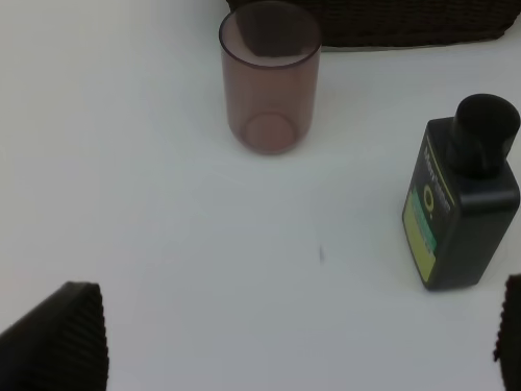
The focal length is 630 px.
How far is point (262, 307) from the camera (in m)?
0.40
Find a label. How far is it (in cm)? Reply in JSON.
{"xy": [430, 203], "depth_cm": 37.3}
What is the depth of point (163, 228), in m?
0.43
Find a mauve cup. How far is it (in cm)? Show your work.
Position in the image: (271, 39)
Endpoints: (266, 1), (281, 151)
Apparent size = sqrt((281 - 266)^2 + (151 - 1)^2) = 151 px
True size ≈ 10.8 cm
Depth = focal length * true size / apparent size = 630 * 10.8 / 151 = 45.1 cm
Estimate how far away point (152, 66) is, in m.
0.53
